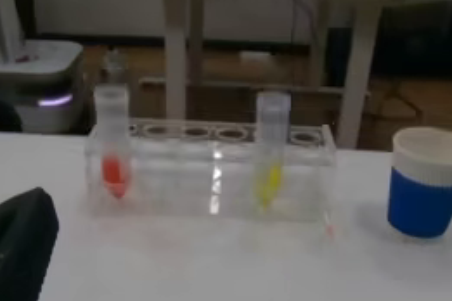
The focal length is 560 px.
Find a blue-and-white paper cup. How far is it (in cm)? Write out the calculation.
Pixel: (437, 158)
Edges: (430, 238), (438, 129)
Size in pixels = √((438 − 430)² + (238 − 129)²) = 109 px
Physical size ≈ 10.5 cm
Distance from the camera = focal length × physical size / size in pixels = 560 × 10.5 / 109 = 53.9 cm
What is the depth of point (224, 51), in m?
3.41
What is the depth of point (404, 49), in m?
3.04
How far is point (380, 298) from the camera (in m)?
0.48
